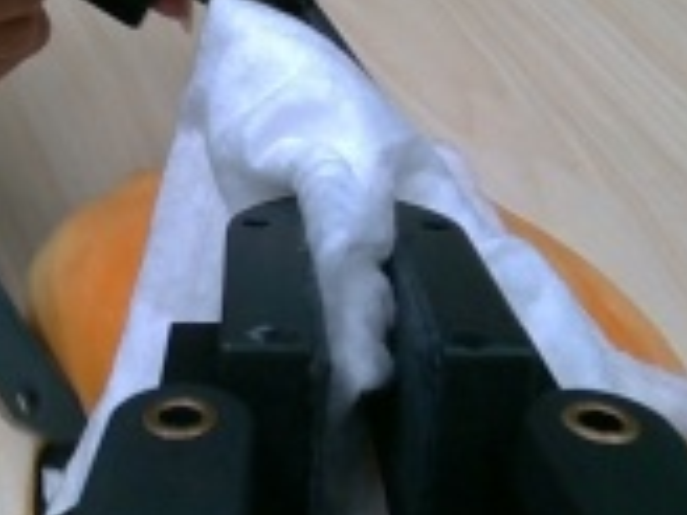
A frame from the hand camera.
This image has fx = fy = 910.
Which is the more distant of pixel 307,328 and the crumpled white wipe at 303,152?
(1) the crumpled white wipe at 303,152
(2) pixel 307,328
(1)
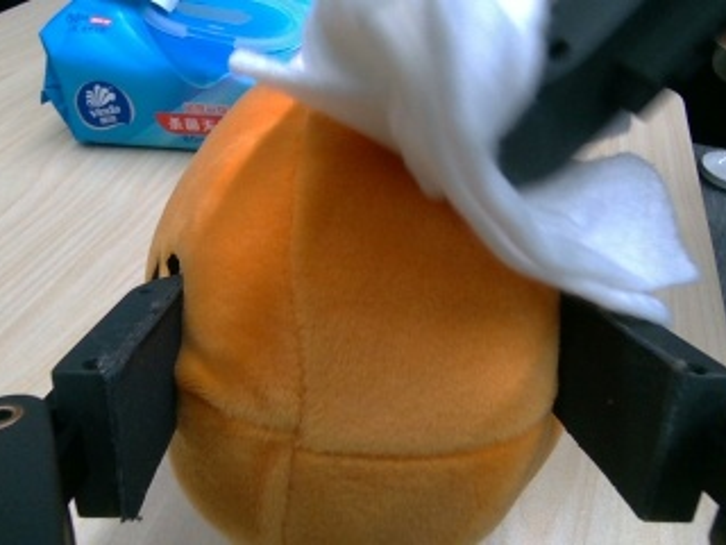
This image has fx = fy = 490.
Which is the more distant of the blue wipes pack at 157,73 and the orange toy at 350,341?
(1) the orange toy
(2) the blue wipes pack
(2)
